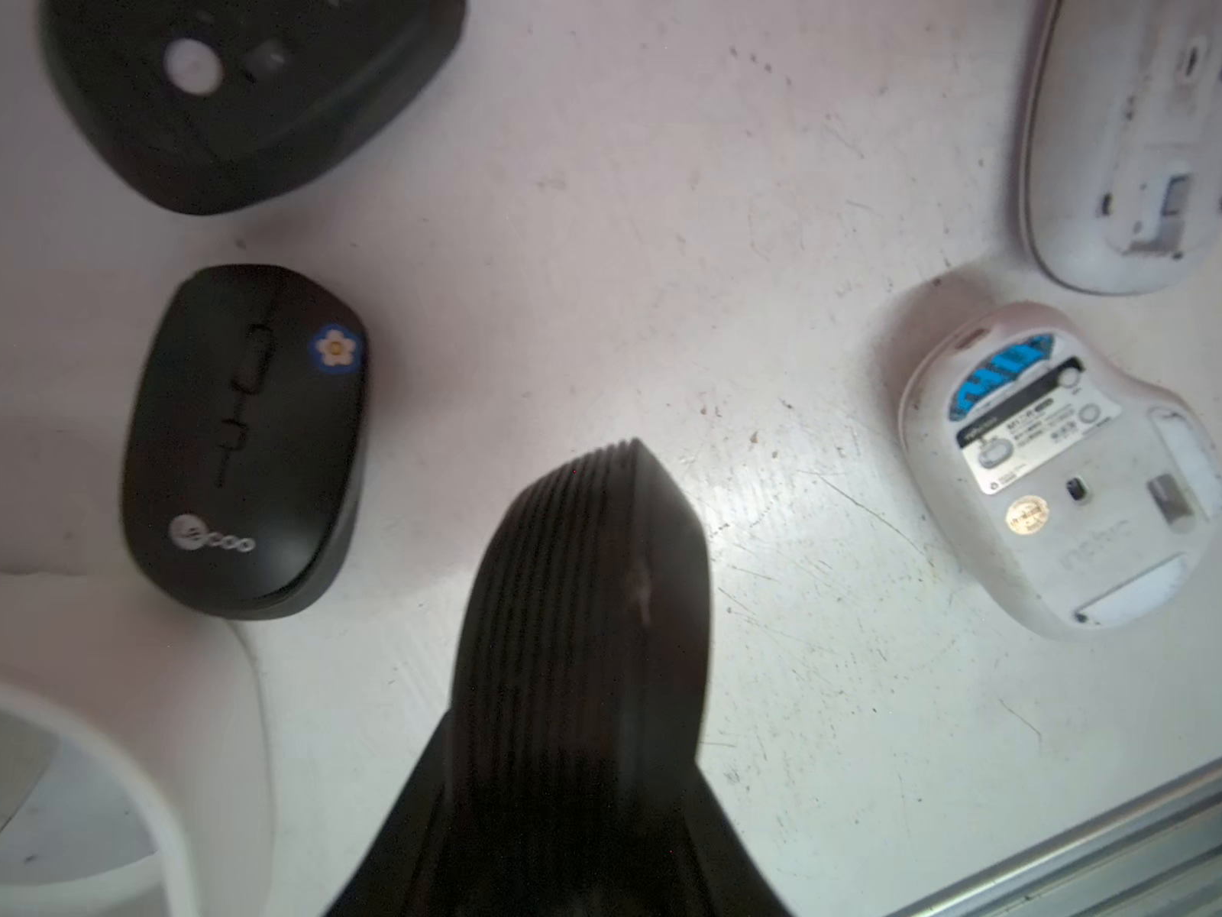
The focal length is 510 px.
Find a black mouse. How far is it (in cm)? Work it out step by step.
Position in the image: (243, 460)
Edges: (220, 615), (275, 267)
Size in the image = √((275 − 220)² + (615 − 267)²) = 352 px
Real size ≈ 9.1 cm
Depth = focal length × real size ÷ size in the image = 510 × 9.1 ÷ 352 = 13.2 cm
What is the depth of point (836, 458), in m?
0.178
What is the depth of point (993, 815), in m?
0.219
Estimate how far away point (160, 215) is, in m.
0.145
